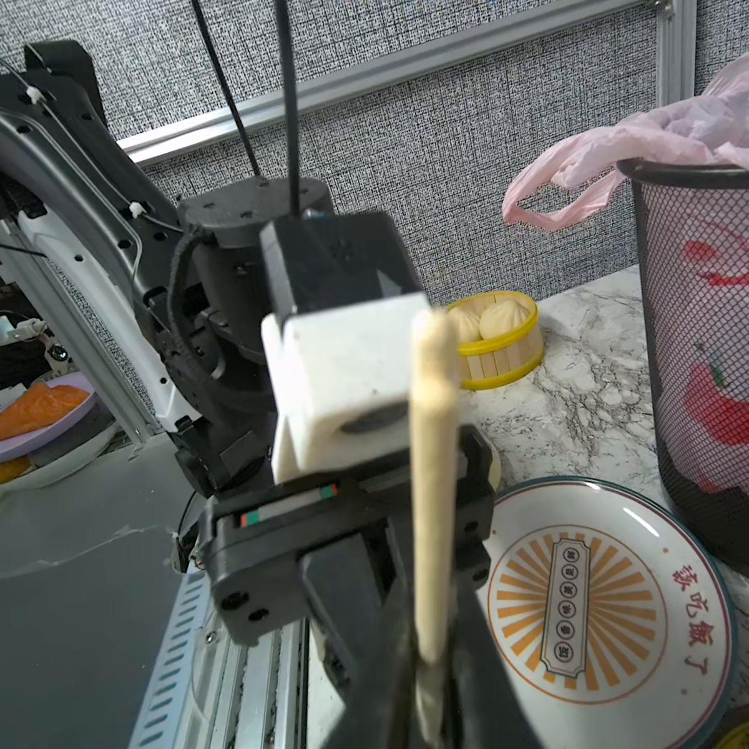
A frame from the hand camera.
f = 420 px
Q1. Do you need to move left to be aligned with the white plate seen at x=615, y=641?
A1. no

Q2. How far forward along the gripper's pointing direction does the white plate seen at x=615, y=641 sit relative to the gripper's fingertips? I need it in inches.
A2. 4.5 inches ahead.

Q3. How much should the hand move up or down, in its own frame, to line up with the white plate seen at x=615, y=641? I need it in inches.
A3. It's 7.7 inches down in the gripper's frame.

